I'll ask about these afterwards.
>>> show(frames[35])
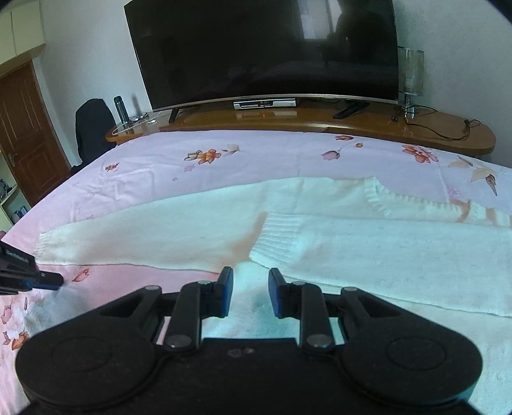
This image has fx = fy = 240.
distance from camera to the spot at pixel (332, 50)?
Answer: 63.7 centimeters
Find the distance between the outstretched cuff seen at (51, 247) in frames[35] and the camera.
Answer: 29.2 centimeters
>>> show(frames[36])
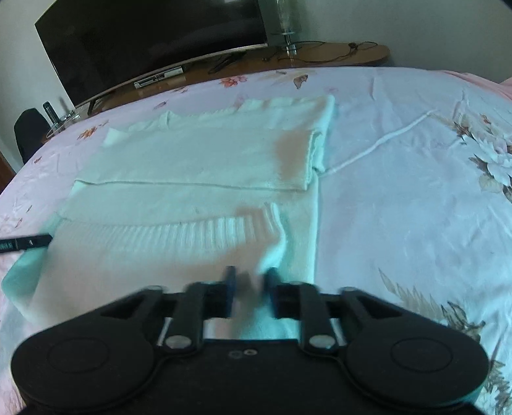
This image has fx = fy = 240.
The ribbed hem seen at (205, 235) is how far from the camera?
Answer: 20.4 centimeters
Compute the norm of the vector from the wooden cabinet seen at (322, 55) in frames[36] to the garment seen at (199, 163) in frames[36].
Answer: 78.6 centimeters
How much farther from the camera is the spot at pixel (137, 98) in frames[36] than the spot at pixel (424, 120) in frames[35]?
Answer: 29.3 centimeters
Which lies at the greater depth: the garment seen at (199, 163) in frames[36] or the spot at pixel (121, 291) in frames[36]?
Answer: the garment seen at (199, 163) in frames[36]
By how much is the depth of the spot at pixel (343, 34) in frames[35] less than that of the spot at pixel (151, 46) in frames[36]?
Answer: 25.3 centimeters
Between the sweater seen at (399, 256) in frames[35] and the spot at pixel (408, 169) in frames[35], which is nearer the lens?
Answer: the sweater seen at (399, 256) in frames[35]
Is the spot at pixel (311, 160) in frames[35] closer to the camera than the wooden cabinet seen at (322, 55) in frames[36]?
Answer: yes
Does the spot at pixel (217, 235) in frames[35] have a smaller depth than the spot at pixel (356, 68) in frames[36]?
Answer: yes
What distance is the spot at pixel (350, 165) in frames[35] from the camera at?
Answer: 33.6 centimeters
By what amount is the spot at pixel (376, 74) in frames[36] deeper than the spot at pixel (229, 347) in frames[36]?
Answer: 33.3 centimeters
